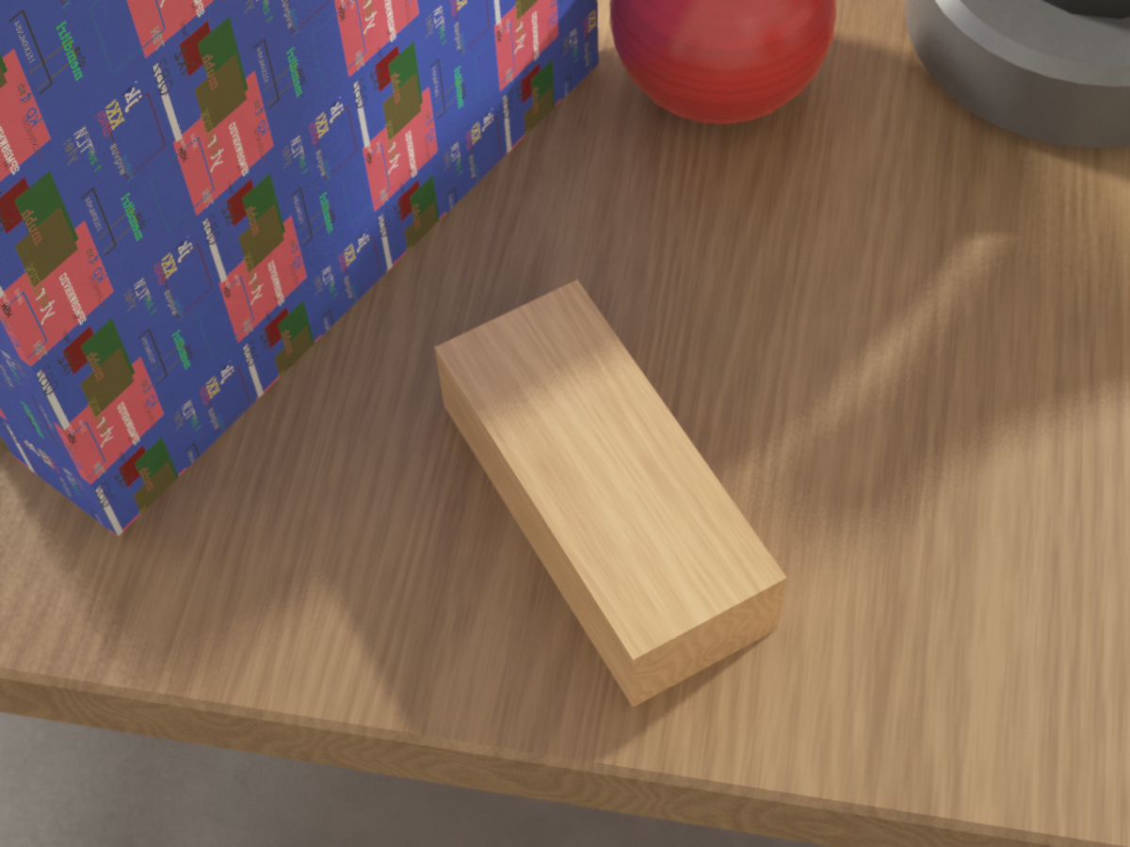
Looking at the block near column 609, row 492, how wide is it?
=> 0.050 m.
The block near column 609, row 492, length end to end?
=> 0.107 m.
Say the depth of the block near column 609, row 492.
=> 0.459 m.
